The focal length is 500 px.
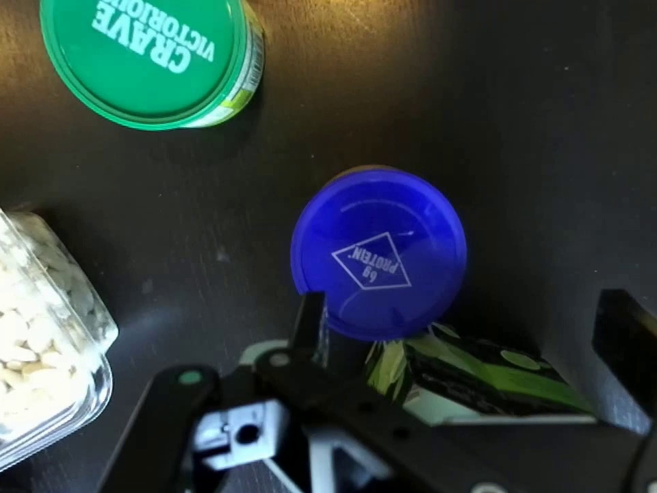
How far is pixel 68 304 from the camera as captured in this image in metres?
0.281

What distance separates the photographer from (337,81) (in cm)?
29.3

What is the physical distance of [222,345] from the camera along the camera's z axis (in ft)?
1.080

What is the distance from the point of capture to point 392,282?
0.815 feet

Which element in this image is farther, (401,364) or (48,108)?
(48,108)

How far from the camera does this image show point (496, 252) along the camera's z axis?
30.8 cm

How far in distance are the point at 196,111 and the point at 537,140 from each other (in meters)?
0.194

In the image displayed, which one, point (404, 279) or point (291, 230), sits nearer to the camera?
point (404, 279)

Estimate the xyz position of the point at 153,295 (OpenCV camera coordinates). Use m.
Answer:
(-0.109, 0.031, 0.324)

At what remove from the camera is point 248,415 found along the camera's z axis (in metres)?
0.115

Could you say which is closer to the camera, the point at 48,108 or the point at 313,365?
the point at 313,365

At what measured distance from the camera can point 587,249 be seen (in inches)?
12.01

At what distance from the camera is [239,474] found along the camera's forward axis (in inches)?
13.70

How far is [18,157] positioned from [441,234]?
0.823ft

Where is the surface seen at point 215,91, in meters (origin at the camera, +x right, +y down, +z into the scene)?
(-0.051, -0.070, 0.233)

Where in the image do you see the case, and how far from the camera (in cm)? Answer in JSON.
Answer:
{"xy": [496, 376], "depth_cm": 25.5}

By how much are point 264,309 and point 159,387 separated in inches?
8.48

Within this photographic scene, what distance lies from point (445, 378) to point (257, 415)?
0.130 m
